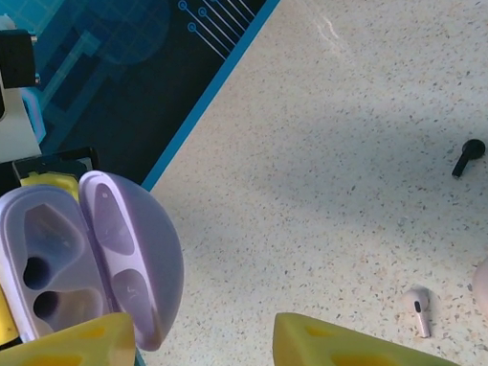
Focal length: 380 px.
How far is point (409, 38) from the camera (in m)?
0.412
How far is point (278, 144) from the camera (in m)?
0.487
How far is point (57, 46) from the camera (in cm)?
64.7
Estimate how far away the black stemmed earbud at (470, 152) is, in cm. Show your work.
Real size ~ 3.0 cm
Edge pixels: (453, 170), (482, 141)
Apparent size = sqrt((482 - 453)**2 + (170 - 141)**2) = 41 px
Depth = focal length * real size / apparent size = 380 * 3.0 / 41 = 27.8 cm
